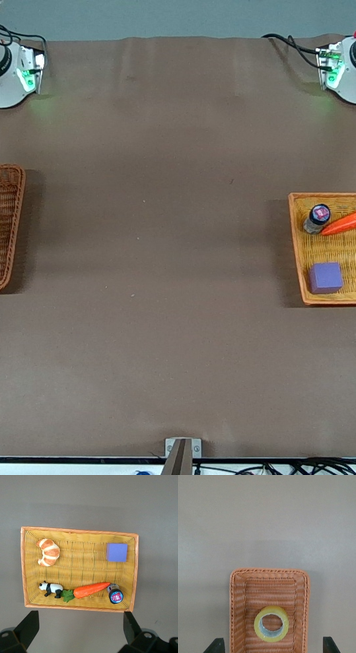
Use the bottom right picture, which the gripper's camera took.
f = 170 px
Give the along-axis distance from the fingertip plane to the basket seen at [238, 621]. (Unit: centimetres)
37.6

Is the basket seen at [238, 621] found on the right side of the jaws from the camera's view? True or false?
false

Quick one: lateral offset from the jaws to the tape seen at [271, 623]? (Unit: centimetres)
left: 3.1

